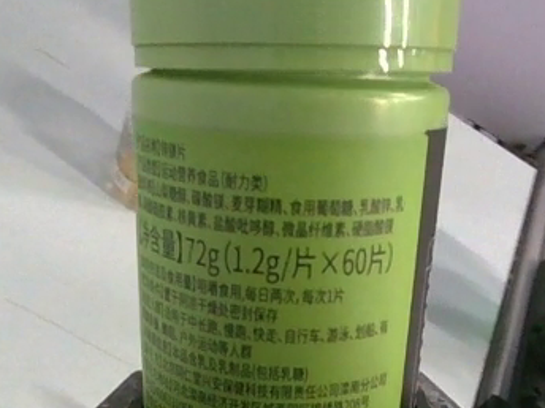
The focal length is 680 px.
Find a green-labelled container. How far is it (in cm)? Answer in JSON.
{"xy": [292, 32], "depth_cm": 8.3}
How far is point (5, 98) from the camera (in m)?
0.46
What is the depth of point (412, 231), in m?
0.10
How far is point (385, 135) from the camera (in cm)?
8.9
